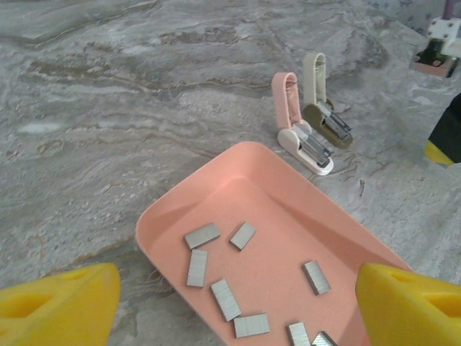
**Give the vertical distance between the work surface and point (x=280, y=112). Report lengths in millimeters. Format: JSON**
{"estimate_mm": 35}

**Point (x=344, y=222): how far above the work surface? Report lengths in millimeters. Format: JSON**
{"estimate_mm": 38}

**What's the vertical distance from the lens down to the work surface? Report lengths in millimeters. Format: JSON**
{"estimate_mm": 222}

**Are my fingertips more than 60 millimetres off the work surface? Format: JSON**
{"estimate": true}

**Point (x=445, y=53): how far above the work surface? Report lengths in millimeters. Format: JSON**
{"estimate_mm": 116}

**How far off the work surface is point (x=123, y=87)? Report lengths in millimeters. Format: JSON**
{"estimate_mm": 0}

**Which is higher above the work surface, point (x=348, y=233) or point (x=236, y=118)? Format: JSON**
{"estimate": "point (x=348, y=233)"}

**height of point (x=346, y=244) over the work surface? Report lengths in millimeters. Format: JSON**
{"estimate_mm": 21}

